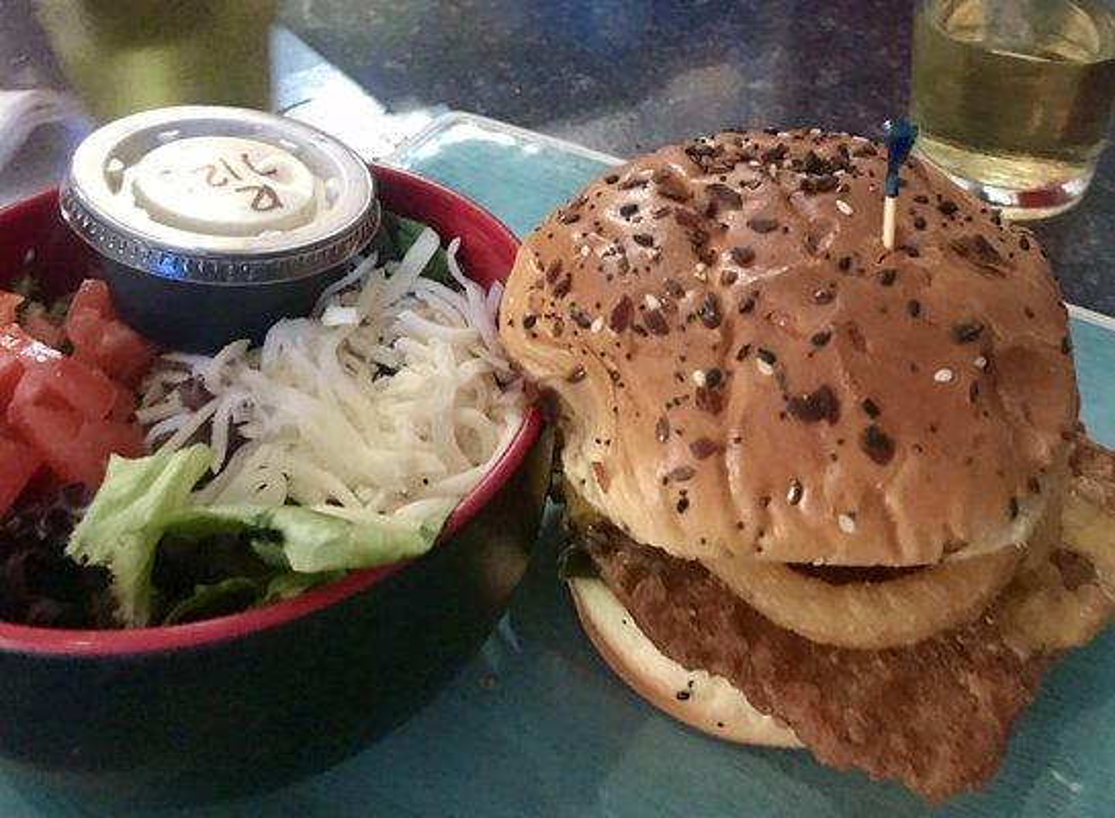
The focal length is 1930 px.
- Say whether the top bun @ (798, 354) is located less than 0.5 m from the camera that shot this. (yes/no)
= Yes
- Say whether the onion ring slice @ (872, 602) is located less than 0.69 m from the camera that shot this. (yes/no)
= Yes
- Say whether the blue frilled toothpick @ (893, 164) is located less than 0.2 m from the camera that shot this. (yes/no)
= No
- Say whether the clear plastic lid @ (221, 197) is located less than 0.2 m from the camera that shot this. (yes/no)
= No
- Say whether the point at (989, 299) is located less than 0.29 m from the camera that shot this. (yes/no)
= No
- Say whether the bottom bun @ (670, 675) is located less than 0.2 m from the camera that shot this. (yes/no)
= No
